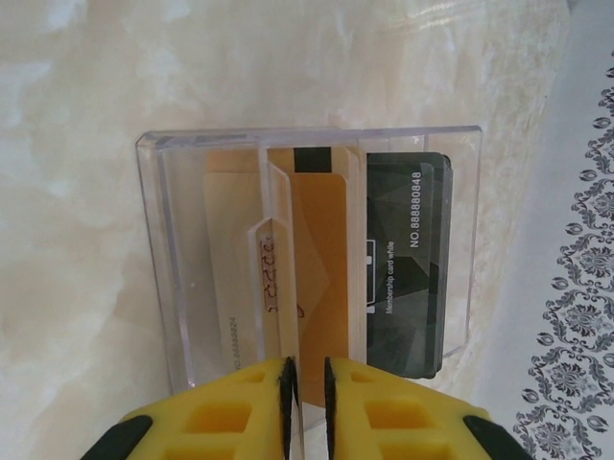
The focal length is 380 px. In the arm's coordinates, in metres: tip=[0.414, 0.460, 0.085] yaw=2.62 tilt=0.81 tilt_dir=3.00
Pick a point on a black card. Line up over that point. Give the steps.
Black card: pixel (408, 259)
Where the gripper would land: (192, 312)
Gap right in the image: about 0.059 m
Gap up in the image: about 0.018 m
Image right, in the arm's axes = (cos(yaw), sin(yaw)) = (cos(2.62), sin(2.62)) = (-0.867, 0.498)
Image up, in the arm's axes = (-sin(yaw), cos(yaw)) = (-0.498, -0.867)
Move = gap right * image right + gap up * image up = 0.059 * (-0.867, 0.498) + 0.018 * (-0.498, -0.867) = (-0.060, 0.014) m
New position = tip + move = (0.414, 0.460) + (-0.060, 0.014) = (0.354, 0.474) m
Length of the move = sqrt((-0.060)^2 + 0.014^2) = 0.062 m
Lined up before the move (within 0.02 m)? 0.062 >= 0.02, so no
